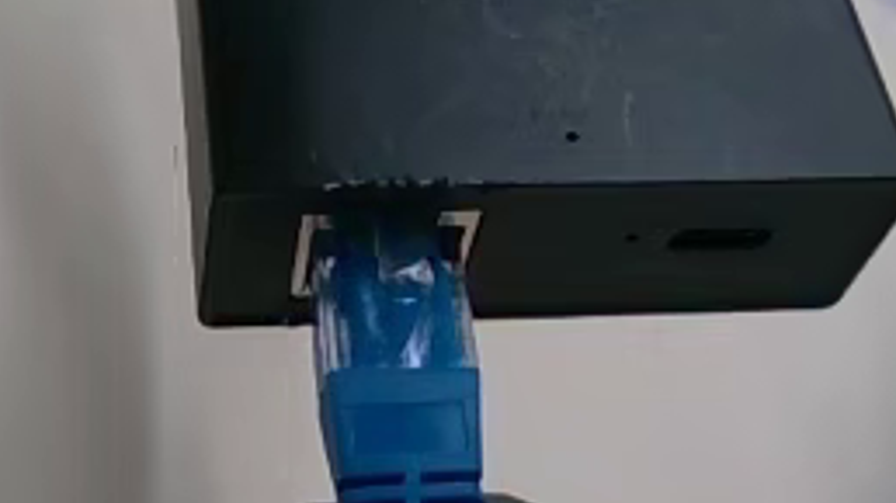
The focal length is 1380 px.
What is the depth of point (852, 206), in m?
0.110
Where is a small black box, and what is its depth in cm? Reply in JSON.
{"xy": [560, 26], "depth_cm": 11.1}
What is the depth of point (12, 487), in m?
0.188
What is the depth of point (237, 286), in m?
0.111
